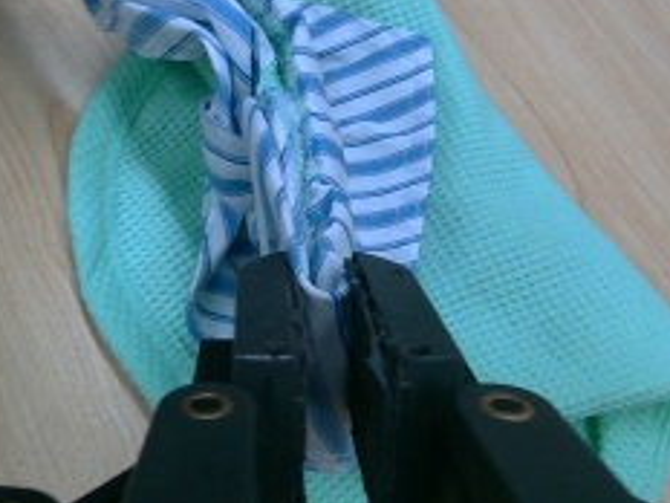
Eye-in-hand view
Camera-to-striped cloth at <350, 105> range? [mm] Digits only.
170

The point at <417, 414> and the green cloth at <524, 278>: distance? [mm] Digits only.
103

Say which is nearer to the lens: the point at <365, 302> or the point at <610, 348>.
point at <365, 302>

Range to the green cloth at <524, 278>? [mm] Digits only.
165

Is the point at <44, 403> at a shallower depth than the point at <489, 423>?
No

